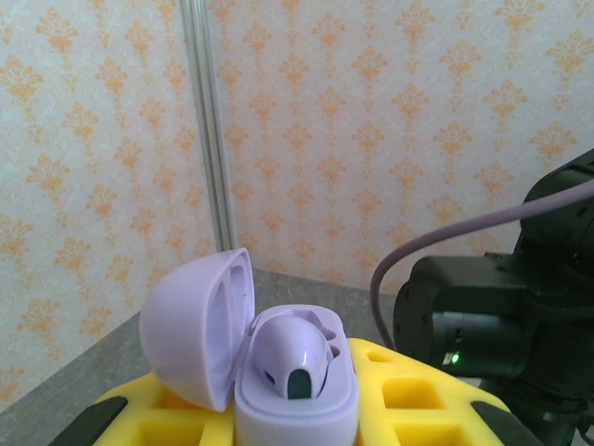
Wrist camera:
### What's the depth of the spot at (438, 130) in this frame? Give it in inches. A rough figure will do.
24 inches

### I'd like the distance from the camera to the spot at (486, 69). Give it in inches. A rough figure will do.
22 inches

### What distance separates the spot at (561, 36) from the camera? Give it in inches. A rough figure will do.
20 inches

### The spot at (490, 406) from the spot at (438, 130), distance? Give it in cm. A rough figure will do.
62 centimetres

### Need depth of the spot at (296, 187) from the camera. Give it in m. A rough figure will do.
0.76 metres

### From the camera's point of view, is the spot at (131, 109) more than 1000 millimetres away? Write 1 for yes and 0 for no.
0

